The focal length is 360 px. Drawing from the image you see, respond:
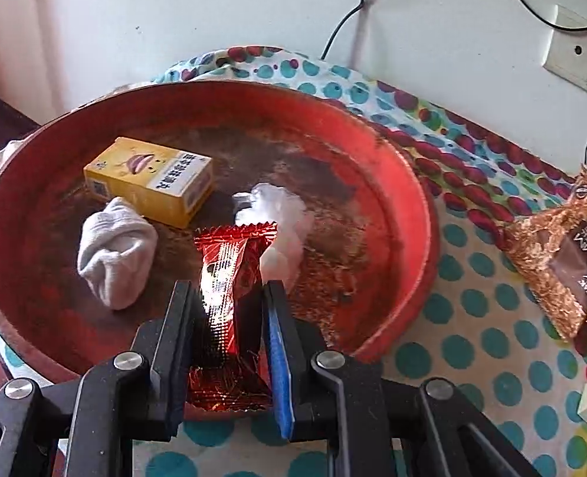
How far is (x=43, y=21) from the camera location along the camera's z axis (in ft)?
2.59

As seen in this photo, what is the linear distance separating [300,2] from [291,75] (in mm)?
132

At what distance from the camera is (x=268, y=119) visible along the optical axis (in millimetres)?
363

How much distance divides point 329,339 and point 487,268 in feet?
0.49

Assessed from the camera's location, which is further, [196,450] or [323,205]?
[323,205]

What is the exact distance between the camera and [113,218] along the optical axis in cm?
19.5

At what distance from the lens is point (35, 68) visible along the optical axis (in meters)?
0.97

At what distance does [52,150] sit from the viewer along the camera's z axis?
26.3cm

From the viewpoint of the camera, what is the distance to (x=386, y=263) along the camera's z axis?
25.0 centimetres

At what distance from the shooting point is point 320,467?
153 mm

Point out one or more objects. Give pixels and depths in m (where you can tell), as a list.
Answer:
- round red tray [419, 206]: 0.245 m
- red snack packet [230, 271]: 0.113 m
- brown snack bag [584, 253]
- white sock [115, 256]: 0.176 m
- yellow box [151, 176]: 0.234 m
- white plastic wad [281, 221]

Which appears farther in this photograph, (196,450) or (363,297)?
(363,297)

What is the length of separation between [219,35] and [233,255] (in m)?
0.58

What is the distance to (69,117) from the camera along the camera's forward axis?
273mm

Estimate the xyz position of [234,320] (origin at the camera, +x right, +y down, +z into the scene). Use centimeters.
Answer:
(-1.7, 2.4, 10.3)

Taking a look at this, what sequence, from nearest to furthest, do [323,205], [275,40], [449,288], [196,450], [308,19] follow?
[196,450]
[449,288]
[323,205]
[308,19]
[275,40]

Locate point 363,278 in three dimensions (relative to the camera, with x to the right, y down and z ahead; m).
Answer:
(0.047, 0.027, 0.239)

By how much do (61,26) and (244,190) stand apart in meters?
0.97
